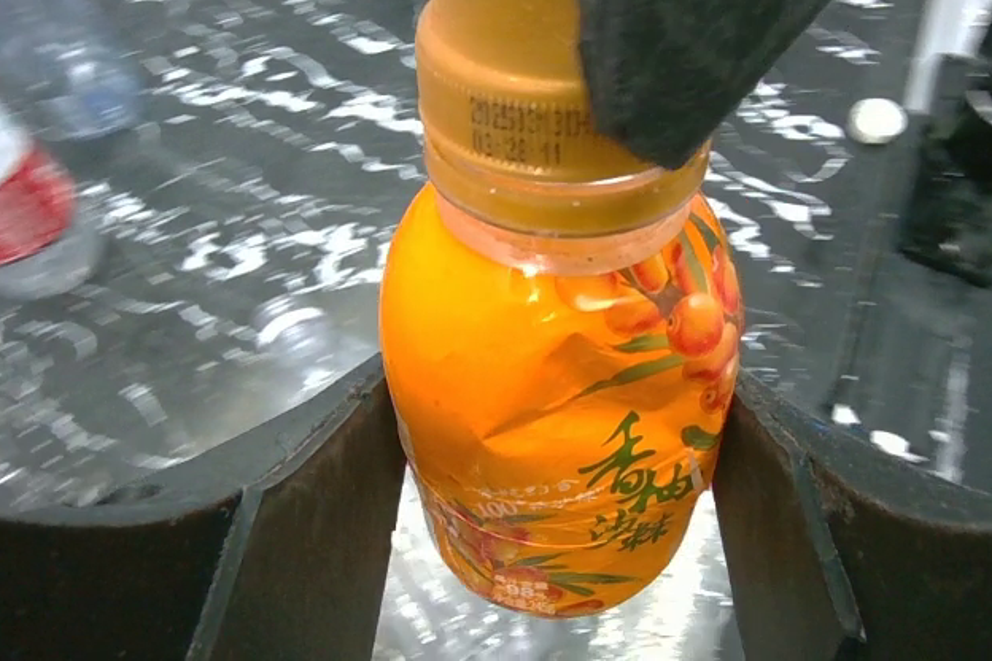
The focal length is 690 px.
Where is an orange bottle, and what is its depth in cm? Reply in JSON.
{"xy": [563, 310], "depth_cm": 9.3}
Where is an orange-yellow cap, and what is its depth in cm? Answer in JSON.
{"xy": [527, 169], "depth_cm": 8.0}
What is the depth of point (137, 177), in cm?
41.4
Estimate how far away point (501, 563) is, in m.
0.128
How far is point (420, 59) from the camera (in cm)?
8.2
